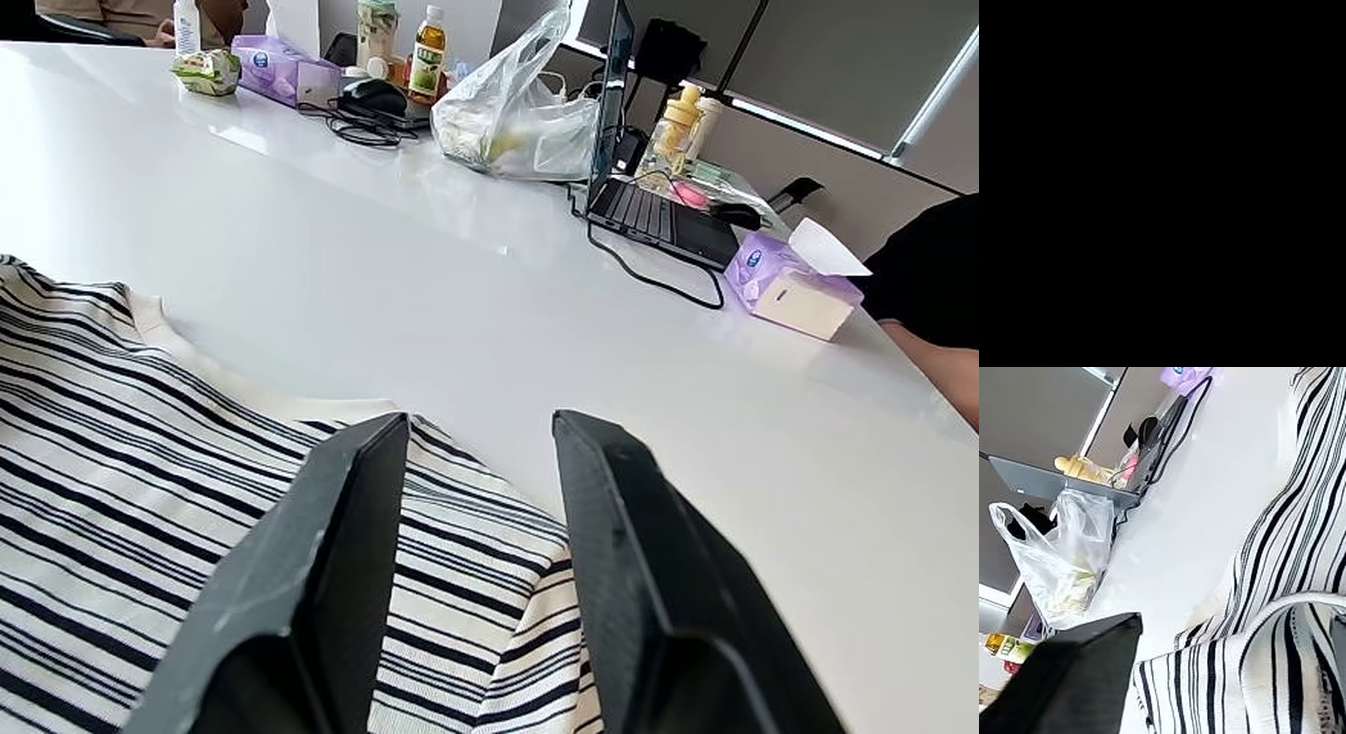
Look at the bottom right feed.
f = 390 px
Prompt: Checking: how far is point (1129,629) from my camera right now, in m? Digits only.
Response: 0.099

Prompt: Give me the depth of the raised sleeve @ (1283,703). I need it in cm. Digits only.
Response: 11.4

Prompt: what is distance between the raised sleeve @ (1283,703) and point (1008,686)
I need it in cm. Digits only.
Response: 8.2

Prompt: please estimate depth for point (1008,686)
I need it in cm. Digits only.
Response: 6.9

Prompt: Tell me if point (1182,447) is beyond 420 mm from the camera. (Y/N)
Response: Y.

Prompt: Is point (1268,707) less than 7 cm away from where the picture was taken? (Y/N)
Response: N.

